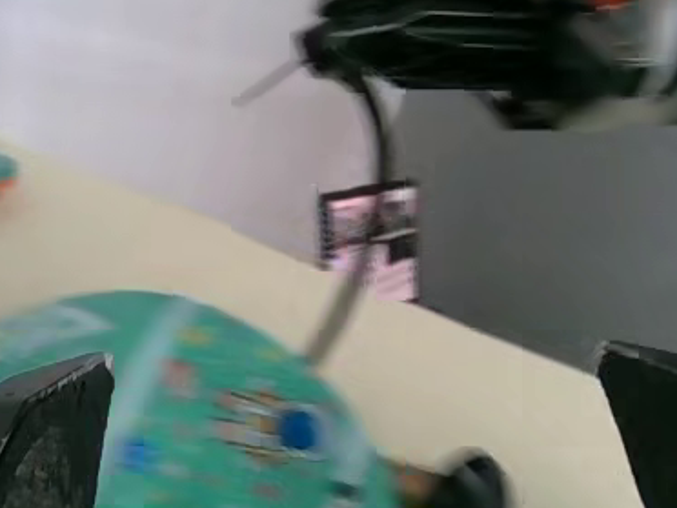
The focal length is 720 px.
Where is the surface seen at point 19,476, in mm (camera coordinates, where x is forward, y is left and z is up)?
(67, 31, -22)

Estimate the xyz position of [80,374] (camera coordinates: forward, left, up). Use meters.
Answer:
(0.087, 0.032, -0.015)

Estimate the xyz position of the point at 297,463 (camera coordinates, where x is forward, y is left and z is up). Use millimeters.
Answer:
(186, 11, -55)

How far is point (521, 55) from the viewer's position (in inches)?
9.23

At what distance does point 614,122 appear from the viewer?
0.859 feet

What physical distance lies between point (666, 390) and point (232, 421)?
124 mm

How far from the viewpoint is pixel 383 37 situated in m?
0.220

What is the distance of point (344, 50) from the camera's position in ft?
0.721

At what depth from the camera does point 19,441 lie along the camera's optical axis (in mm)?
67

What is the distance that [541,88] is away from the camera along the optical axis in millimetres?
243

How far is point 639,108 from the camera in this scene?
26.2 centimetres

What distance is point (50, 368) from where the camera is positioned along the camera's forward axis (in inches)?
3.62

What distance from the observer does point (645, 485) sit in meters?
0.091
